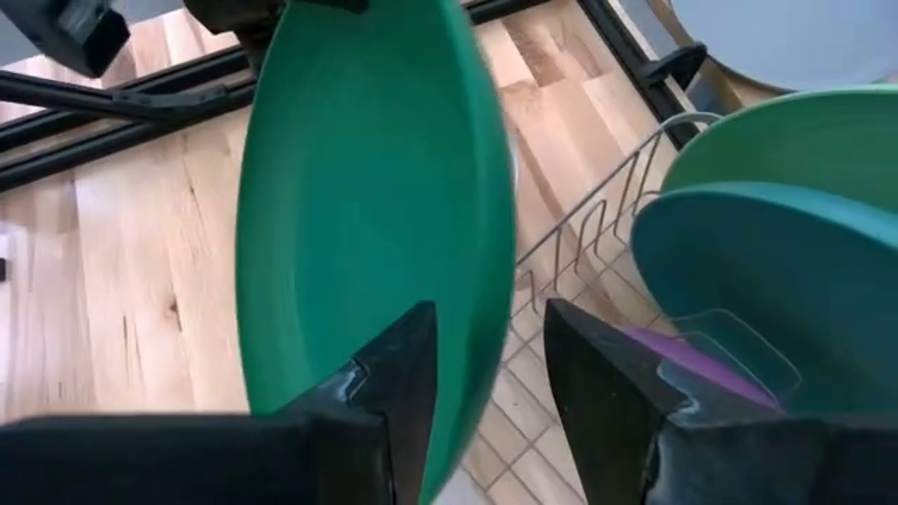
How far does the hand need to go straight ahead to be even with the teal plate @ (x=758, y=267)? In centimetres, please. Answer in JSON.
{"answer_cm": 17.0}
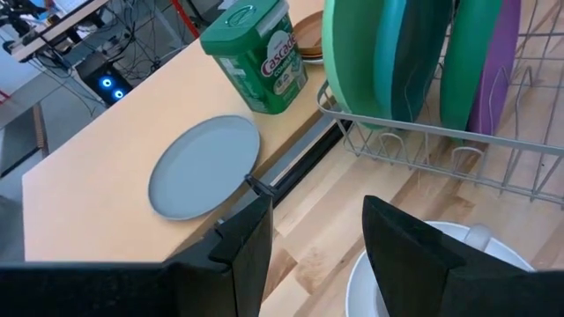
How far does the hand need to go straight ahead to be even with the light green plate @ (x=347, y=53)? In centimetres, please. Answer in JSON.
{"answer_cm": 25.3}
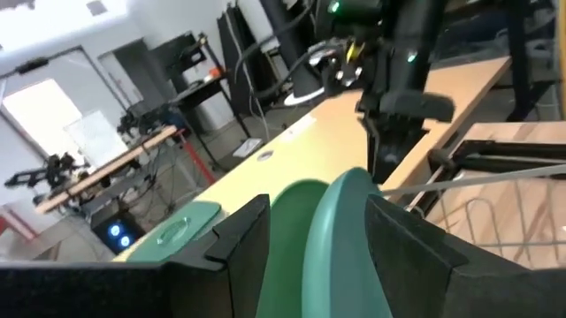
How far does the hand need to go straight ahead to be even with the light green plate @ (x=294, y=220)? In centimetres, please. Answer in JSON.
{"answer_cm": 16.6}
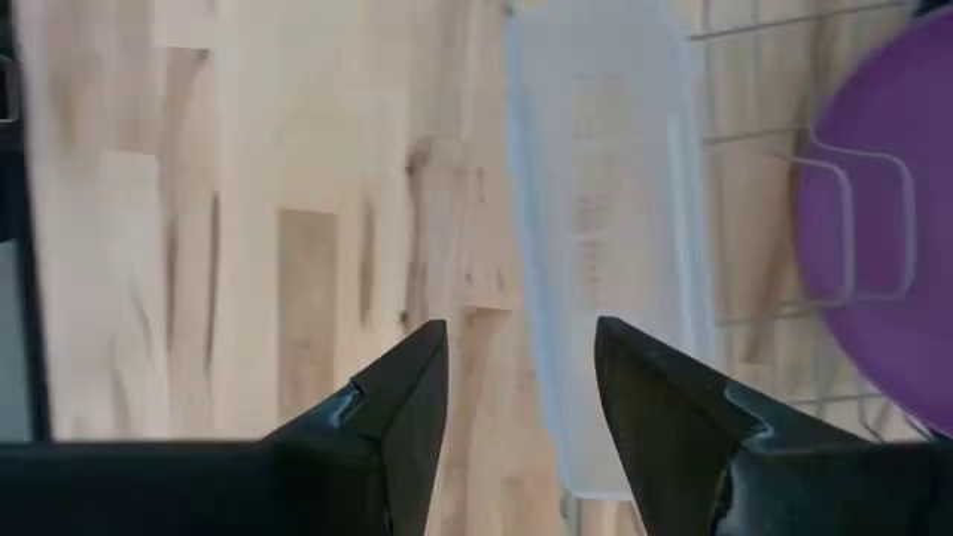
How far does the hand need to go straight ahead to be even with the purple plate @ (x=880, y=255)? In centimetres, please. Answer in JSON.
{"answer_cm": 15.8}
